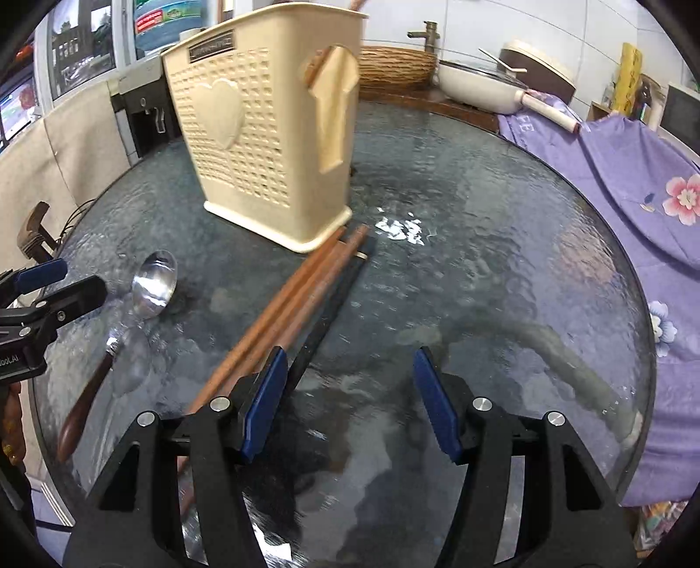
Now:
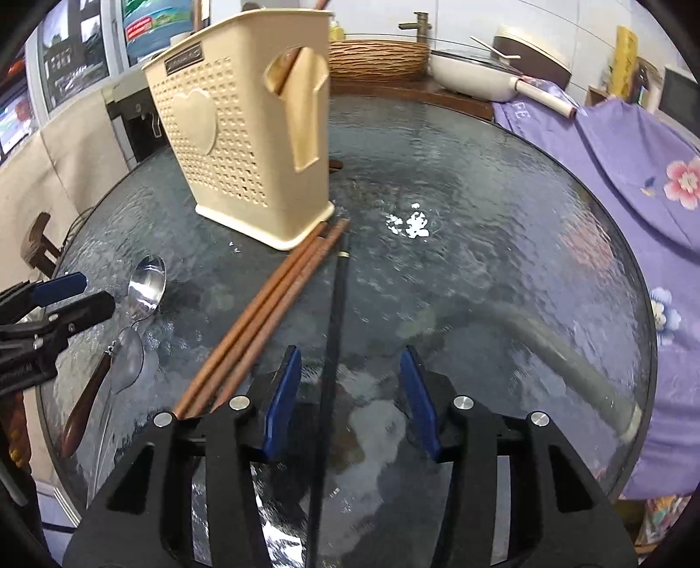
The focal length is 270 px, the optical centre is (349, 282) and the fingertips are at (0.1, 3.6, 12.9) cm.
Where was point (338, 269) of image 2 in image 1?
[358, 274]
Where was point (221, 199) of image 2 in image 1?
[235, 196]
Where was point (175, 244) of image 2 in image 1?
[183, 241]
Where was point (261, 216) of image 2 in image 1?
[280, 216]
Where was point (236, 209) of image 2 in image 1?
[252, 207]
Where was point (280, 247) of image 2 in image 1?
[297, 250]
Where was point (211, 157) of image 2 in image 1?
[231, 153]
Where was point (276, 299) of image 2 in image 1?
[295, 303]
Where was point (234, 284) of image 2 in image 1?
[249, 285]
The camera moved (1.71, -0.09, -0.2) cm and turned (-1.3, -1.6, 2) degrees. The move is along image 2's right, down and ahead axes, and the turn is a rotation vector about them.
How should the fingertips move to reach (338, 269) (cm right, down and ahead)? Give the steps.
In image 1: (358, 274)
Lens distortion: small
Corrected for the turn = (358, 274) rotated by (1.3, 1.6, -2) degrees = (365, 267)
Disparity in x = 365 − 338 = 27 px
Pixels from centre = 365 − 349 = 16 px
Depth = (focal length × move right − pixels from centre × move ahead) / disparity = (270 × 1.71 − 16 × (-0.2)) / 27 = (461.7 − (-3.2)) / 27 = 464.9 / 27 = 17.2 cm
Right of the camera = (x − centre x) × depth / focal length = (338 − 349) × 17.2 / 270 = -0.7 cm
Down from the camera = (y − centre y) × depth / focal length = (269 − 282) × 17.2 / 270 = -0.8 cm
From the fingertips = (right, down, depth) − fingertips = (-0.7, -0.8, 17.2) − (0.1, 3.6, 12.9) = (-0.8, -4.4, 4.3) cm
Between the fingers? no
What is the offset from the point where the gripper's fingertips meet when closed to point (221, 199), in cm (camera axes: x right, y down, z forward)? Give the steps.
In image 1: (235, 196)
Lens distortion: too large to triangulate
Depth ≈ 18.7 cm
Right of the camera ≈ -10.1 cm
Down from the camera ≈ -6.5 cm
From the fingertips = (right, down, depth) − fingertips = (-10.1, -6.5, 18.7) − (0.1, 3.6, 12.9) = (-10.2, -10.1, 5.8) cm
Between the fingers? no
